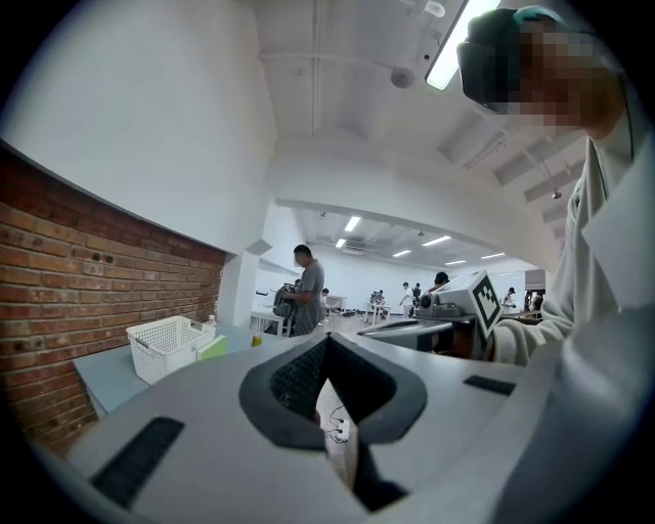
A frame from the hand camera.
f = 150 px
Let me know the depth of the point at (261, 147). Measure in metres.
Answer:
1.443 metres
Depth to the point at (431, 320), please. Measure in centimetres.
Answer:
17.0 centimetres
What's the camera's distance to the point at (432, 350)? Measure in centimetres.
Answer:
13.5 centimetres
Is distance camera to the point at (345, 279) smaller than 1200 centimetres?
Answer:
yes
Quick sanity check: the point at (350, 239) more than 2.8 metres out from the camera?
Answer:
yes
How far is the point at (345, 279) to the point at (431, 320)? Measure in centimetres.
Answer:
543.7 centimetres
